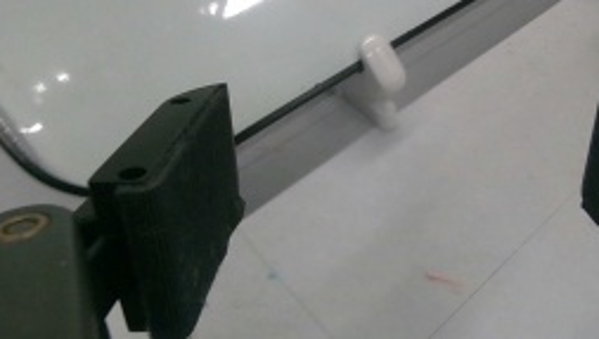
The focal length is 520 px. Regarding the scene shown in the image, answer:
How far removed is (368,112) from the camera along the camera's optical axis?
0.692 feet

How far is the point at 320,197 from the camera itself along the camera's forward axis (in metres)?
0.193

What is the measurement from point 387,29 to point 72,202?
13.0 cm

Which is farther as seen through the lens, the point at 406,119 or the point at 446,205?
the point at 406,119

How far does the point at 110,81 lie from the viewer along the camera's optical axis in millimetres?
160

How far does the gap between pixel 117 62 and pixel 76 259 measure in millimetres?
102

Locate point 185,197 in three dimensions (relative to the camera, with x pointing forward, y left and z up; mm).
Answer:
(87, 18, -5)

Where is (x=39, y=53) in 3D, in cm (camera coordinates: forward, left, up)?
(15.4, 7.1, 3.2)

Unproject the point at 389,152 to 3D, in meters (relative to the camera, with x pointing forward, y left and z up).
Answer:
(0.204, -0.037, 0.007)

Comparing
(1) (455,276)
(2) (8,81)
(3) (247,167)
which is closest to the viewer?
(2) (8,81)

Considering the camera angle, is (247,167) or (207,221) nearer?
(207,221)

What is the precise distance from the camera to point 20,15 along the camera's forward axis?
0.153m

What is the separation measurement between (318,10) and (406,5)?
3.8 centimetres

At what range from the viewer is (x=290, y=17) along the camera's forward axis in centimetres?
18.2

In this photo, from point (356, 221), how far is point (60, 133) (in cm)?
9.7

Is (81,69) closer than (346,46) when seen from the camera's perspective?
Yes

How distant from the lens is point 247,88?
0.174m

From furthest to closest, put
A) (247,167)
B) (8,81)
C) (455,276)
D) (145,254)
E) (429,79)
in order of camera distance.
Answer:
(429,79) > (247,167) > (455,276) > (8,81) > (145,254)

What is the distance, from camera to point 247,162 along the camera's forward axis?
0.672ft

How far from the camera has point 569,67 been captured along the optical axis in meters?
0.230

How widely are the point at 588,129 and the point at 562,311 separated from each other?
8.9cm

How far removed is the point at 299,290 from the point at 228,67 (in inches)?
3.01

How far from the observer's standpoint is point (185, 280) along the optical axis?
8.6 cm
